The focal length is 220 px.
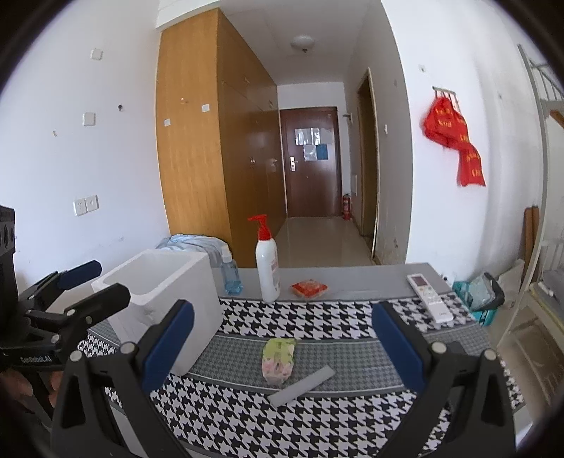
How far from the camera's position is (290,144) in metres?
3.582

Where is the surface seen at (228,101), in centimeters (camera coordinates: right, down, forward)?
(-42.5, -108.3, 140.9)

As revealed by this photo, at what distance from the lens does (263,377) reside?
290 mm

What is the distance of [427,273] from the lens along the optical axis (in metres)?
0.510

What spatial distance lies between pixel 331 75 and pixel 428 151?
9.099 ft

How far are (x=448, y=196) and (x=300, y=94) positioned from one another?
3.230 metres

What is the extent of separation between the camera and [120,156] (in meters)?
1.059

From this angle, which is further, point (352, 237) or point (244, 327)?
point (352, 237)

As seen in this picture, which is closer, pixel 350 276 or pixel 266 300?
pixel 266 300

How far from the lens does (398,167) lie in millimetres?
1350

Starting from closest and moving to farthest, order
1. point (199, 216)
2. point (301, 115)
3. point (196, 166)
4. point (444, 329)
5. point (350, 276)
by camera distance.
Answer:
point (444, 329) < point (350, 276) < point (196, 166) < point (199, 216) < point (301, 115)

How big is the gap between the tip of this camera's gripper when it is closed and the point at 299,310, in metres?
0.340

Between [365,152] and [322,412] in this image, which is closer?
[322,412]

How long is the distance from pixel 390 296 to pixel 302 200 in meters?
3.558

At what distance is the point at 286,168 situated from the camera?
374.7 centimetres

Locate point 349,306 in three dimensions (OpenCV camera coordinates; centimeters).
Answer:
(14.7, 14.6, 43.9)

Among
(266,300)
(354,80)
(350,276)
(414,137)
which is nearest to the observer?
(266,300)

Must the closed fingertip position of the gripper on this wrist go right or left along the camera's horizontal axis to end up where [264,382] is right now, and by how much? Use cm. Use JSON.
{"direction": "left", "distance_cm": 2.8}

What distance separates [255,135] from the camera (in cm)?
211.7

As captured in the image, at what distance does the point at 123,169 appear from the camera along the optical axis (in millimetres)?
1108

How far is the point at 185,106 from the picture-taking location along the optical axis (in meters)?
1.270

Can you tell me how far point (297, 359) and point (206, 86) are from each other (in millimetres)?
1676

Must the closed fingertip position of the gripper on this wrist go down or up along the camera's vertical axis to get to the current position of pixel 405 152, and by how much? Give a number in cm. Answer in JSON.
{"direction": "up", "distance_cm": 61.6}

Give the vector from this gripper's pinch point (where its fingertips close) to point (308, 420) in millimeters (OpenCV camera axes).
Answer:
(34, 204, 82)

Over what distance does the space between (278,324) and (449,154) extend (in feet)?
4.711

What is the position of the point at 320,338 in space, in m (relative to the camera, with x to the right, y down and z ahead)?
(0.071, 0.181, 0.362)

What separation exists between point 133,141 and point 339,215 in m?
3.480
